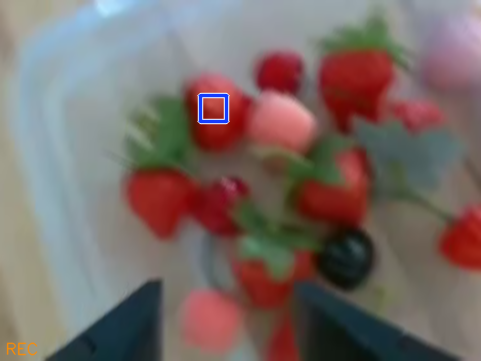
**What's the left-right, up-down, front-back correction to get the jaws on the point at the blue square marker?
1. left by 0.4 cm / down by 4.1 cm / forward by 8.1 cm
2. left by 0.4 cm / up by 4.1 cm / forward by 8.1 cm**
2

